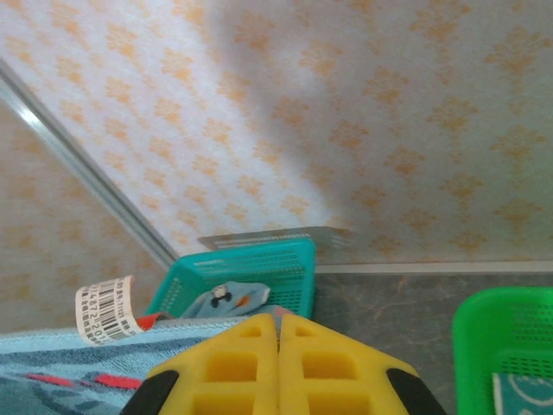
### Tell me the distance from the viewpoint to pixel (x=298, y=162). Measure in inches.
That's 22.6 inches.

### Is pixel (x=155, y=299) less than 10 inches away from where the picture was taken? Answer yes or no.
no

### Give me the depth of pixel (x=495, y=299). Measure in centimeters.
Roughly 43.5 centimeters.

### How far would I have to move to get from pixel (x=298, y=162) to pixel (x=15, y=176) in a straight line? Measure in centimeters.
53.8 centimeters

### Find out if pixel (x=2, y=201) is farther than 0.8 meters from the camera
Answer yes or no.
no

